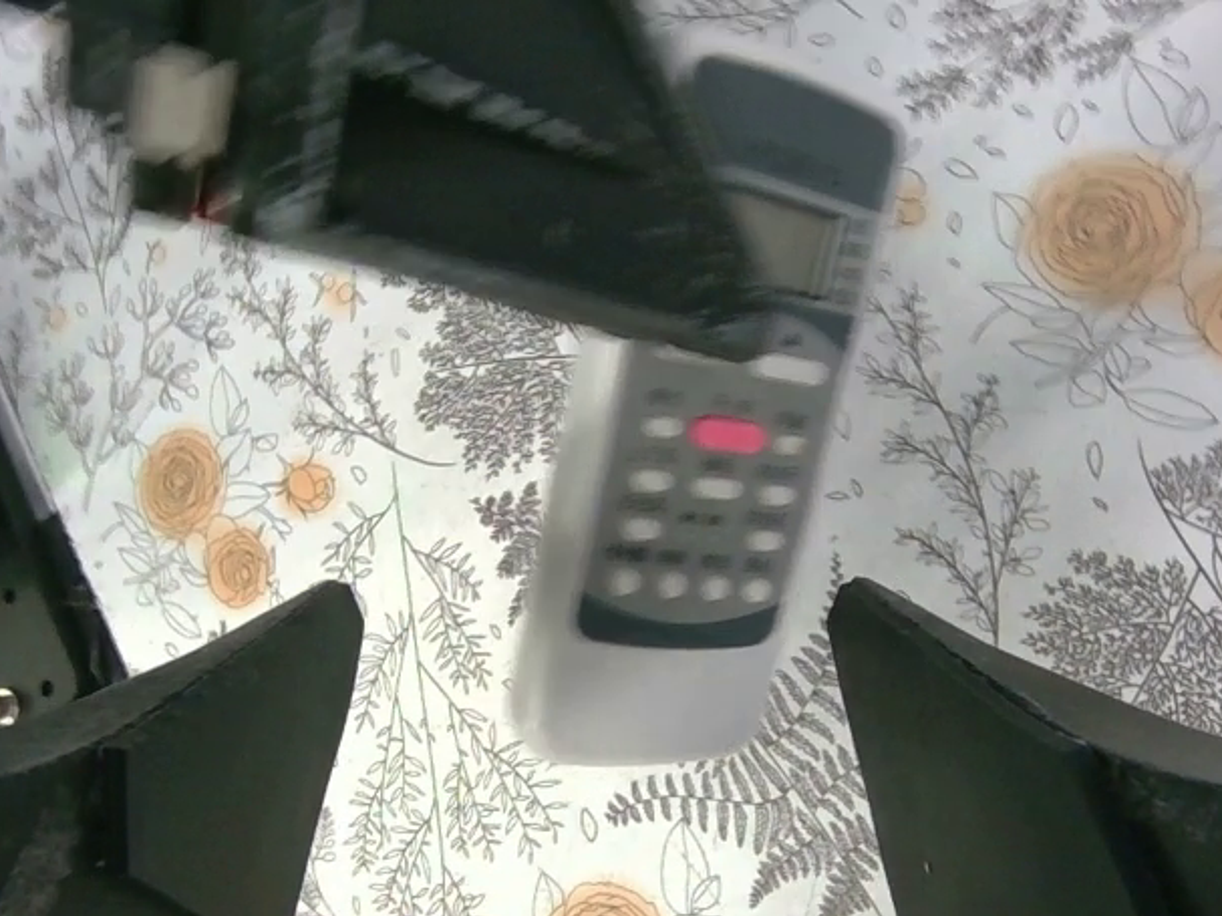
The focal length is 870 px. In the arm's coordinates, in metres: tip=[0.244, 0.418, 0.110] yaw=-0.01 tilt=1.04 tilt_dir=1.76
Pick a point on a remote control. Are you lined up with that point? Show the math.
Remote control: at (693, 433)
Going straight down, the gripper lands at: (601, 600)
Gap right in the picture ≈ 0.017 m
Gap up in the picture ≈ 0.029 m
Picture right, in the arm's axes = (cos(yaw), sin(yaw)) = (cos(-0.01), sin(-0.01)) = (1.000, -0.010)
Picture up, in the arm's axes = (-sin(yaw), cos(yaw)) = (0.010, 1.000)
Move = gap right × picture right + gap up × picture up = 0.017 × (1.000, -0.010) + 0.029 × (0.010, 1.000) = (0.017, 0.029) m
Goal = tip + move = (0.244, 0.418) + (0.017, 0.029) = (0.261, 0.447) m
Distance to move = √(0.017² + 0.029²) = 0.034 m
Lined up (within 0.02 m)? 0.034 ≥ 0.02, so no
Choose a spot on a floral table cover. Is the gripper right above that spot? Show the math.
Floral table cover: at (1138, 458)
Going straight down, the gripper lands at: (601, 600)
Gap right in the picture ≈ 0.108 m
Gap up in the picture ≈ 0.035 m
Picture right, in the arm's axes = (cos(yaw), sin(yaw)) = (cos(-0.01), sin(-0.01)) = (1.000, -0.010)
Picture up, in the arm's axes = (-sin(yaw), cos(yaw)) = (0.010, 1.000)
Move = gap right × picture right + gap up × picture up = 0.108 × (1.000, -0.010) + 0.035 × (0.010, 1.000) = (0.108, 0.034) m
Goal = tip + move = (0.244, 0.418) + (0.108, 0.034) = (0.352, 0.452) m
Distance to move = √(0.108² + 0.034²) = 0.113 m
Lined up (within 0.02 m)? 0.113 ≥ 0.02, so no
